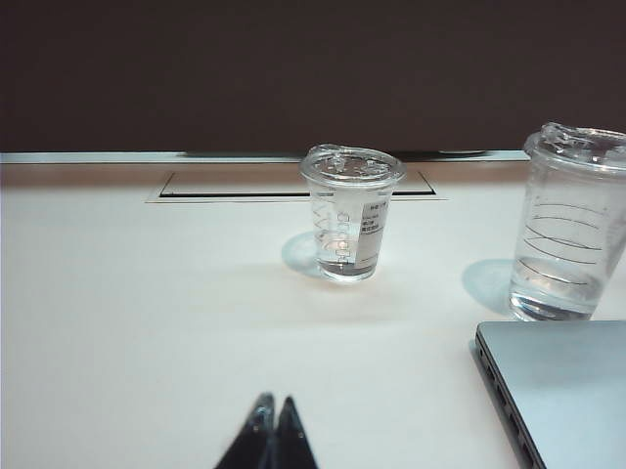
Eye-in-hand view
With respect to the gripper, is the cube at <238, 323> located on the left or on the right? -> No cube in view, so I can't say.
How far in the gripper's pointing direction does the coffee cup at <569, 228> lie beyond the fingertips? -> 21.6 cm.
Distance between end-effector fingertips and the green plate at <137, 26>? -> I can't answer that: there isn't a green plate in the photo.
